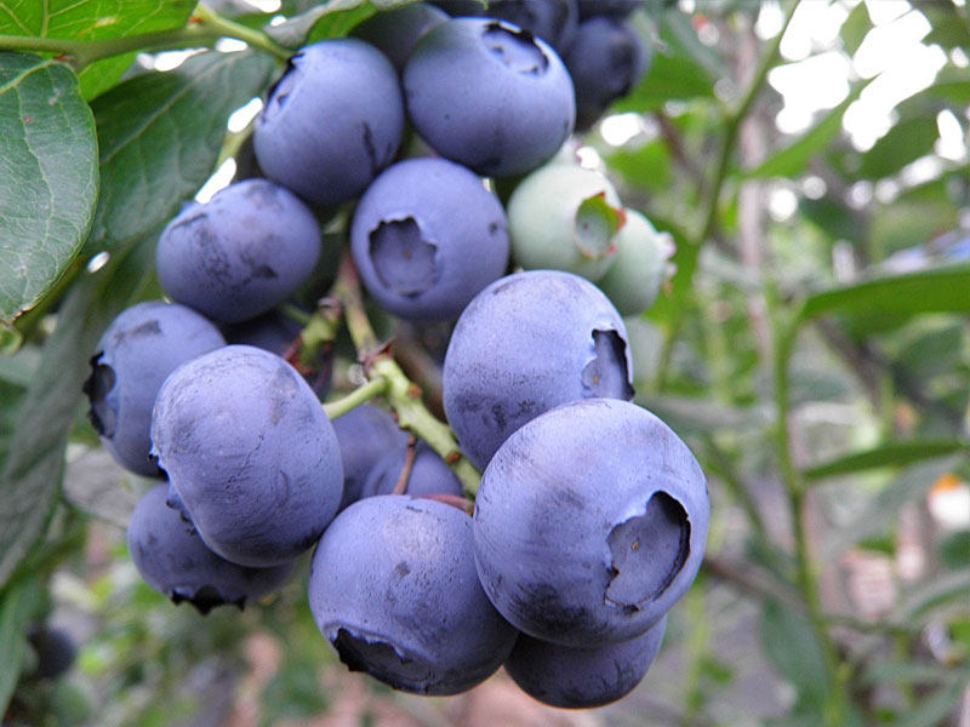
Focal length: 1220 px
(1) the unripe green blueberry at <565, 221> further than 4 centimetres from cam
Return a boolean.
Solution: True
(2) I'd like to know which is nearer the camera: the blueberry at <591, 522> or the green leaf at <165, 138>.
Solution: blueberry
(3) Checking: how far is the berry stem at <398, 381> from my camera right now in cm? Just the number.
Solution: 9.6
(4) From this vantage point, how far off is the point at <86, 330> in cm? Just the number.
Solution: 11.0
(5) Quick one: the point at <258, 68> nearer the lens than the point at <540, 474>? Return a boolean.
Solution: False
(6) Distance of the point at <691, 539> from the lens in cm? Just the number.
Solution: 8.3
(7) Could you work out the distance between the blueberry at <591, 522> and the unripe green blueberry at <565, 221> in cm? Just the number.
Solution: 3.2
(8) How long would a straight line from the berry stem at <398, 381> to the green leaf at <165, 138> be in cm? Just the number.
Solution: 3.1
